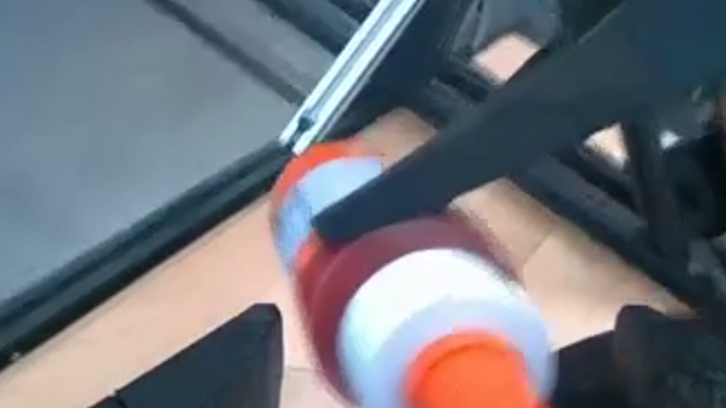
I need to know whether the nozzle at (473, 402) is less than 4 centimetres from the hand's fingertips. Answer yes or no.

yes

